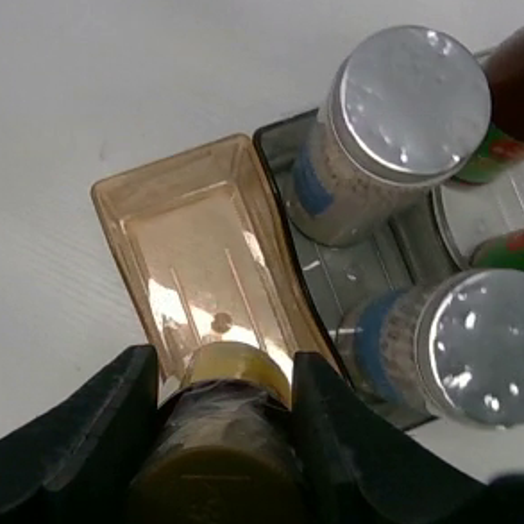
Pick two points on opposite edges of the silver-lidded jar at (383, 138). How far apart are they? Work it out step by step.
Actual size ≈ 5.4 cm
Edges: (320, 107), (451, 173)
Apparent size = √((451 − 320)² + (173 − 107)²) = 147 px
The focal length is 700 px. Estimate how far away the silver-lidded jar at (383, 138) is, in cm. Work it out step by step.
Distance = focal length × actual size / apparent size = 700 × 5.4 / 147 = 25.7 cm
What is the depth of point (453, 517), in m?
0.04
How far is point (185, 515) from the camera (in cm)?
8.9
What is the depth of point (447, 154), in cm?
25.2
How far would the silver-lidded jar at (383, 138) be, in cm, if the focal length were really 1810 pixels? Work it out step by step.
Distance = focal length × actual size / apparent size = 1810 × 5.4 / 147 = 66.5 cm
